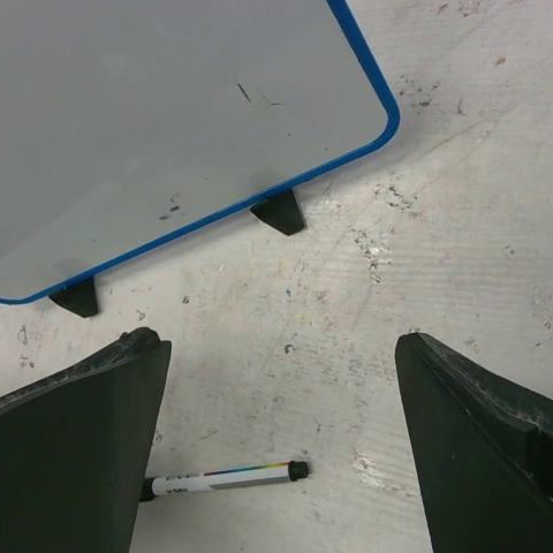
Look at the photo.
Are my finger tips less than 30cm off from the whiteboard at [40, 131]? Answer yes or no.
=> Yes
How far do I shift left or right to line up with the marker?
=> 0.2cm right
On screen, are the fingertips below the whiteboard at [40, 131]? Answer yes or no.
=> Yes
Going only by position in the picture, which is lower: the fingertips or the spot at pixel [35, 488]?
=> The spot at pixel [35, 488]
